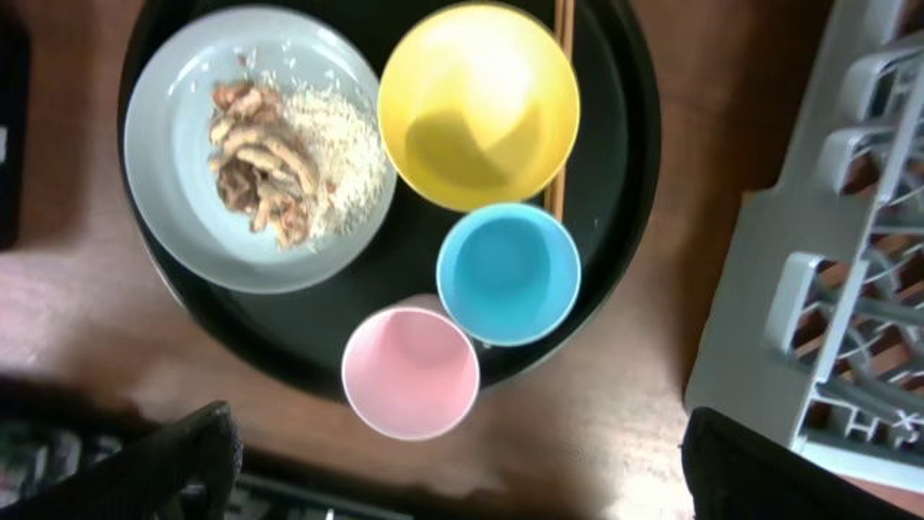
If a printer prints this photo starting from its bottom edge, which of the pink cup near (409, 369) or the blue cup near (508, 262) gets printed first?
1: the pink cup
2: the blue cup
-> 1
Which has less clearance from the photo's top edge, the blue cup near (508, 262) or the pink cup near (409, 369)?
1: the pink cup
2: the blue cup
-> 2
